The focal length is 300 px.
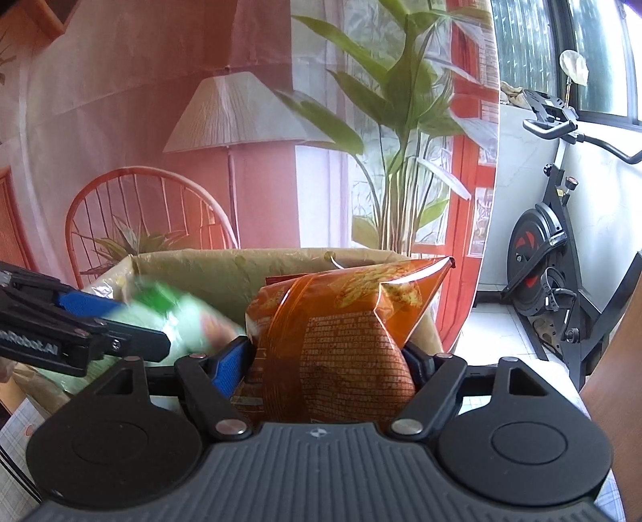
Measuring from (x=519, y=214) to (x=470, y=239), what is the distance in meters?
1.037

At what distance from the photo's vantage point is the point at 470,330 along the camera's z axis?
3.896 ft

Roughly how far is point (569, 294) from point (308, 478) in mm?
921

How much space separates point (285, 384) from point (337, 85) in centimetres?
44.7

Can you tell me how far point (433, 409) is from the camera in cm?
6.1

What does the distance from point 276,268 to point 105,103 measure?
0.450 metres

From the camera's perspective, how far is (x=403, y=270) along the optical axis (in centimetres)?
11.6

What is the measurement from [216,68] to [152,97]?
0.119 m

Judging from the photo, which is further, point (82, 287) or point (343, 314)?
point (82, 287)

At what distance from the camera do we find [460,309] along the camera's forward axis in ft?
2.025

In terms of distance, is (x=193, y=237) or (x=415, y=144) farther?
(x=193, y=237)

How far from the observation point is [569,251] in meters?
0.789

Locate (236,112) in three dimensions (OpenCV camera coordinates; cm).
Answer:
(-12.7, -24.2, 41.4)

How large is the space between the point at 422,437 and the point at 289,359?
0.223ft

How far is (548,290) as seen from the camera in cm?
65.6

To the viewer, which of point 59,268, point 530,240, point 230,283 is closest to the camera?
point 230,283

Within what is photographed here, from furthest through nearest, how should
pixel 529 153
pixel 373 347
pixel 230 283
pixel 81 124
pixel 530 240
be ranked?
1. pixel 529 153
2. pixel 530 240
3. pixel 81 124
4. pixel 230 283
5. pixel 373 347

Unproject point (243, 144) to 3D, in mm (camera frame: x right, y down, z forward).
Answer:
(-117, -195, 438)

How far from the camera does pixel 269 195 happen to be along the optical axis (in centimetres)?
48.3

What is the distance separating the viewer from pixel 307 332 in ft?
0.370

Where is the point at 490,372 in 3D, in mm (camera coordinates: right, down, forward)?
(55, 33, 79)

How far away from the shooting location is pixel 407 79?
40.4 cm

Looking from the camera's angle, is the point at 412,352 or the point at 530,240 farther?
the point at 530,240
